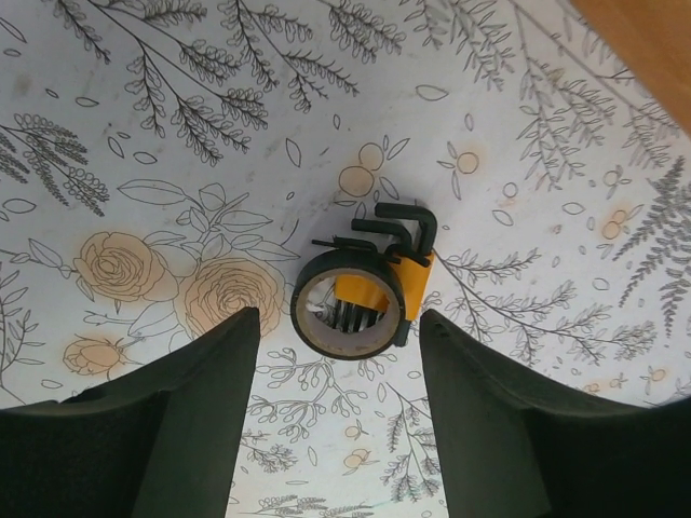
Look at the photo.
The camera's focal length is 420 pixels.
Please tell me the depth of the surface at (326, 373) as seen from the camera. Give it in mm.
Approx. 182 millimeters

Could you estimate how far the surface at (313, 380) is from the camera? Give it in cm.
Approx. 18.2 centimeters

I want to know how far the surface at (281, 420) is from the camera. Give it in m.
Approx. 0.188 meters

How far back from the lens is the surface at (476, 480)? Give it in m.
Approx. 0.087 meters

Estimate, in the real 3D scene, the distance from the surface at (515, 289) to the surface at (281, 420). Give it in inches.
Approx. 4.7 inches

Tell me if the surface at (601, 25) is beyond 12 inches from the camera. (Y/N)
N

